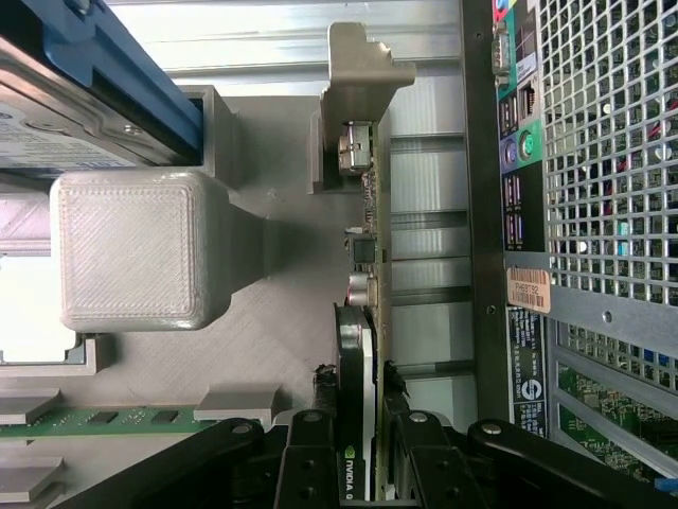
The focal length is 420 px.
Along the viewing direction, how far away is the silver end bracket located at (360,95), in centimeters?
It's roughly 10.7 cm from the lens.

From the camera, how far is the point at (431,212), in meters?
Roughly 0.220 m.

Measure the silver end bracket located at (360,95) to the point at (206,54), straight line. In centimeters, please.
Straight line: 14.5 cm.

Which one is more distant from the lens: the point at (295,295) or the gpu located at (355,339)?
The point at (295,295) is the more distant one.

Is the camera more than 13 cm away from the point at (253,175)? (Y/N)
Y

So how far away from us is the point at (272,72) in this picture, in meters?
Approximately 0.215 m.

